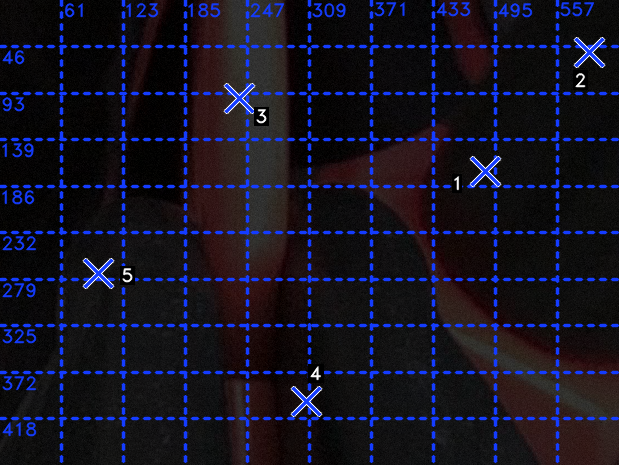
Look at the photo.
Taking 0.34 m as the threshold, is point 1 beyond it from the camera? yes
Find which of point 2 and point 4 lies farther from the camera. point 2
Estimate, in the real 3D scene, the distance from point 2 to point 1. approx. 0.129 m
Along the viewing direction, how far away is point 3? approx. 0.092 m
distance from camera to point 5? approx. 0.075 m
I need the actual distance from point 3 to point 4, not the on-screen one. approx. 0.034 m
